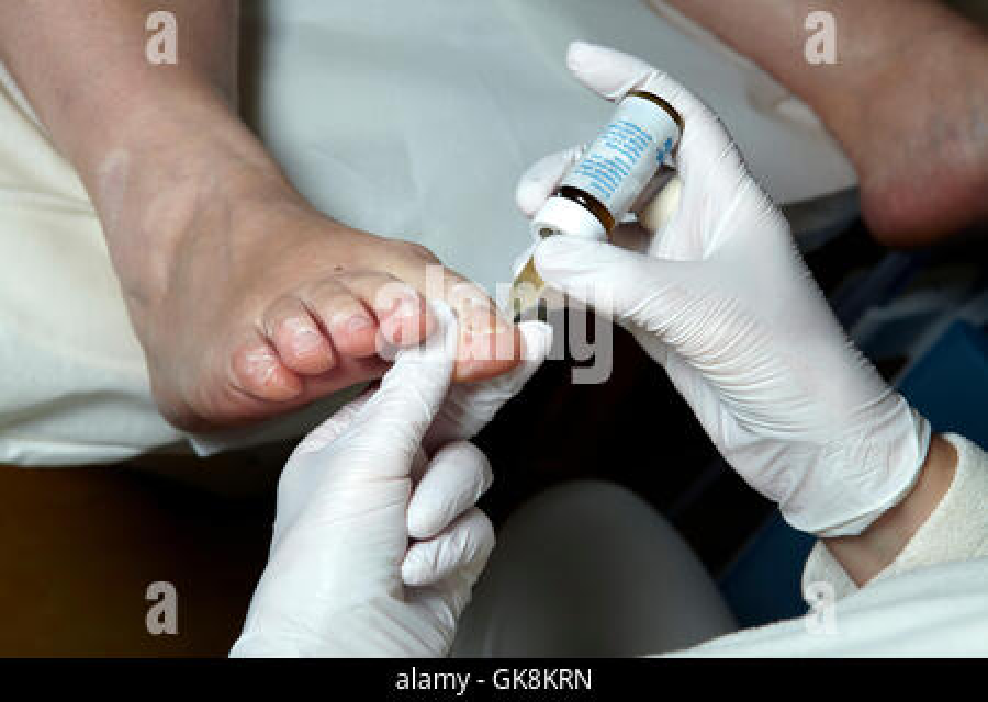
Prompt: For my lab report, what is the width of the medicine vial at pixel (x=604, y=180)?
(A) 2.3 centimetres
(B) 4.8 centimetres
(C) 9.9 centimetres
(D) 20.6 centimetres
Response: A

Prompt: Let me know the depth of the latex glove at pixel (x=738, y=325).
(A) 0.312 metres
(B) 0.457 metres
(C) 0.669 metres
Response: B

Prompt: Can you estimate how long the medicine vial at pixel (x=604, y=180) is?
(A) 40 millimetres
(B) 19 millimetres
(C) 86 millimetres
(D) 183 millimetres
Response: C

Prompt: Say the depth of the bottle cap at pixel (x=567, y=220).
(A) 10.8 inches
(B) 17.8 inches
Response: B

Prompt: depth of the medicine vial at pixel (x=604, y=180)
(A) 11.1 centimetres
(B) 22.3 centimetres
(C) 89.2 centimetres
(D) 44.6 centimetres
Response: D

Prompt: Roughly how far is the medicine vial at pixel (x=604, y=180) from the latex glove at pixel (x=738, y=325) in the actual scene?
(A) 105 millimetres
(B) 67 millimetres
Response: B

